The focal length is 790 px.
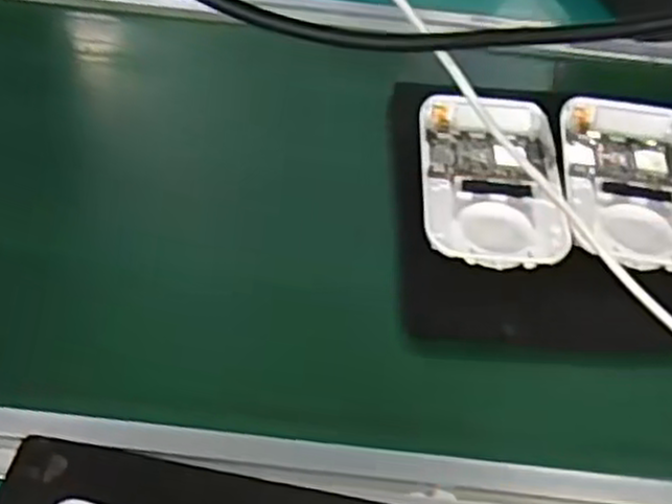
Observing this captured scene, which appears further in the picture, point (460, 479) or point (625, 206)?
point (625, 206)

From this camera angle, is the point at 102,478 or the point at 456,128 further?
the point at 456,128

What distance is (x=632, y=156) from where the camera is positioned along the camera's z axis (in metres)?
0.580

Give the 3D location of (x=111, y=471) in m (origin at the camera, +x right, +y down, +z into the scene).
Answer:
(-0.114, 0.111, 0.401)

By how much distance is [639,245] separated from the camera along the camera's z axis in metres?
0.528

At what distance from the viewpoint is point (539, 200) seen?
1.805 ft

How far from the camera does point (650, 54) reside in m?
0.709

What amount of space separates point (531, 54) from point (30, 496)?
1.773 feet

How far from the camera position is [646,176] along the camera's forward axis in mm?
569

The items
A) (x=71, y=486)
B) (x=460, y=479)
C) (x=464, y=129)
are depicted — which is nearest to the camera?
(x=71, y=486)

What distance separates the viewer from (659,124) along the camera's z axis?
0.594 meters

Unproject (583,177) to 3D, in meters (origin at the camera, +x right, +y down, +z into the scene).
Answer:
(0.178, -0.054, 0.566)

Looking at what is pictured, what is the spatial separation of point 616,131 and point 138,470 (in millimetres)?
423

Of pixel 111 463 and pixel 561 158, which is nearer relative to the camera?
pixel 111 463

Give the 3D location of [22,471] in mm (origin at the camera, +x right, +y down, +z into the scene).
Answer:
(-159, 111, 399)

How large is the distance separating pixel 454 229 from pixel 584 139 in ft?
0.494

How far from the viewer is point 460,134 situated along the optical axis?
1.923 feet

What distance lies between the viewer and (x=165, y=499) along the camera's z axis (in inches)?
15.41

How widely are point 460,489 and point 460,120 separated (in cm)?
28.0

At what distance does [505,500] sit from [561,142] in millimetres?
277

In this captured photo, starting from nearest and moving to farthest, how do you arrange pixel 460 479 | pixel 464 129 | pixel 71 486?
pixel 71 486
pixel 460 479
pixel 464 129

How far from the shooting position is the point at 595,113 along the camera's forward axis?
60.9 centimetres

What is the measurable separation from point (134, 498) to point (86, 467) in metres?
0.033
